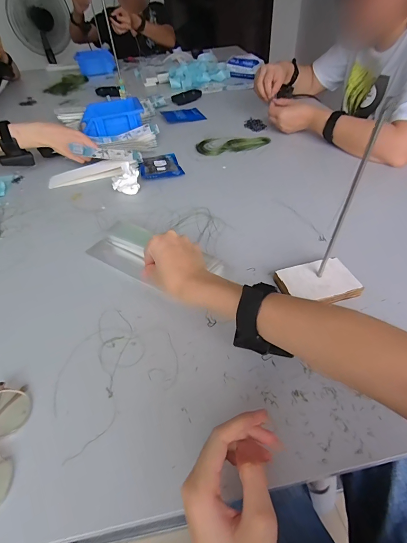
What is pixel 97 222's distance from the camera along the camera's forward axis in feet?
1.932

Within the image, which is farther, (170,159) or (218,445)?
(170,159)

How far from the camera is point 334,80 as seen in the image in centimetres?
97.8

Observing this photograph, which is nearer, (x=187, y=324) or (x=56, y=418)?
(x=56, y=418)

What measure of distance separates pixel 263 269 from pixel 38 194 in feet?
1.754

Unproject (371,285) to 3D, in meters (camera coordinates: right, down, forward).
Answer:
(0.424, 0.035, 0.760)

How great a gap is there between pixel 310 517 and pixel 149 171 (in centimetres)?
69.5

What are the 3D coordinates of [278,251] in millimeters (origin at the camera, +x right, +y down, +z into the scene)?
(124, -33, 497)

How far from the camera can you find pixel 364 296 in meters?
0.761

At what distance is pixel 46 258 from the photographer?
526 mm

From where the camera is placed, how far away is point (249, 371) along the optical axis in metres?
0.361

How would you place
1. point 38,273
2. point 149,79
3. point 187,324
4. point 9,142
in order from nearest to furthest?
1. point 187,324
2. point 38,273
3. point 9,142
4. point 149,79

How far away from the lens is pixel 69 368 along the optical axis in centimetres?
37.5

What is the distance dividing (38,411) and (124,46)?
6.591ft

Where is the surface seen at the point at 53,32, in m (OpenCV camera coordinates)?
(-1.023, -1.631, 2.055)

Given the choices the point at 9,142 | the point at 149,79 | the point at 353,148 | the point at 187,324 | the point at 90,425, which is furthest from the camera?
the point at 149,79

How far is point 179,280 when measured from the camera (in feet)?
1.126

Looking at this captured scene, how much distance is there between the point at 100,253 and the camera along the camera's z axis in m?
0.514

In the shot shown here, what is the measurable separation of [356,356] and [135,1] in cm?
212.7

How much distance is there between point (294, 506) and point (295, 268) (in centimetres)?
32.6

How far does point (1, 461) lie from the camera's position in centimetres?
30.5

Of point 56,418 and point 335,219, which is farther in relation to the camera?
point 335,219

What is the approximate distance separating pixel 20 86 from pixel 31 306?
1452mm
